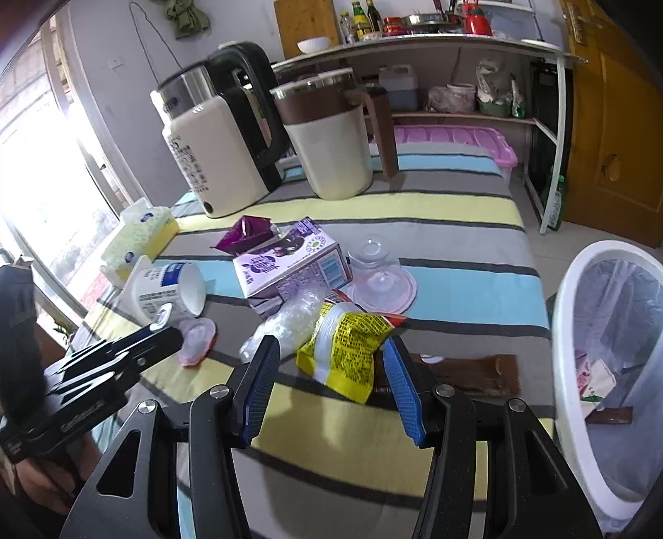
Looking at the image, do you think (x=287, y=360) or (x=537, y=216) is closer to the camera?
(x=287, y=360)

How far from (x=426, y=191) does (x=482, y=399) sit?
207 mm

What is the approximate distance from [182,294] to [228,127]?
0.21 meters

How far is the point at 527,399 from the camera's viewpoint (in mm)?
97

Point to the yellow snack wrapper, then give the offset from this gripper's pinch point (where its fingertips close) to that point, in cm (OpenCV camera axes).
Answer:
[346, 348], offset (0.7, -0.1, -0.2)

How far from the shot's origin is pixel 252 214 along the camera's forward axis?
0.31 metres

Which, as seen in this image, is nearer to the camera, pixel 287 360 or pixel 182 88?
pixel 287 360

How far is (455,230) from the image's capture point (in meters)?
0.19

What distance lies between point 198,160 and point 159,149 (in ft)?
3.87

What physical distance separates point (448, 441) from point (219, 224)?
0.35 m

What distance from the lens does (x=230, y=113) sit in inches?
9.83

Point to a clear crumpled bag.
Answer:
(291, 322)

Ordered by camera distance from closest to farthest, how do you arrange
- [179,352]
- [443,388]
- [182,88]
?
[443,388] < [179,352] < [182,88]

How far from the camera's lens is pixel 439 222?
0.677 feet

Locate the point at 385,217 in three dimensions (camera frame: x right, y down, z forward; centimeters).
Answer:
(5.2, -5.8, 23.0)

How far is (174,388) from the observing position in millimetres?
164

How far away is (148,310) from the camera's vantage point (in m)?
0.18

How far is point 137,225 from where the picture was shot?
0.988 ft

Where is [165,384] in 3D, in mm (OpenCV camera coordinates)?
(-138, 88, 168)
